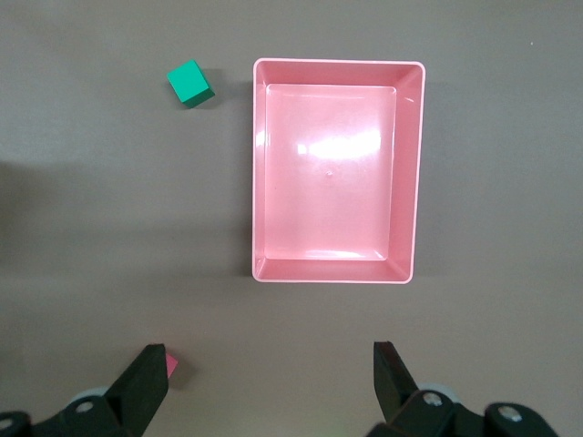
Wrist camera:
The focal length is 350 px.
What depth does the camera see the pink bin at (415,181) at?
A: 33 cm
B: 84 cm
C: 53 cm
C
What is the distance between the camera and point (2,121)?
A: 59 cm
B: 121 cm
A
So how far away from us is point (528,371) in this picture?
A: 35 cm
B: 66 cm
B
Estimate how far from the lens point (350,188) is.
A: 17 cm
B: 61 cm
C: 32 cm
B
Can you tell how far point (367,151) is from the camera?
A: 33 cm
B: 60 cm
C: 18 cm
B
How far into the scene is point (402,55), counting from the camera?
A: 88 cm
B: 58 cm
B
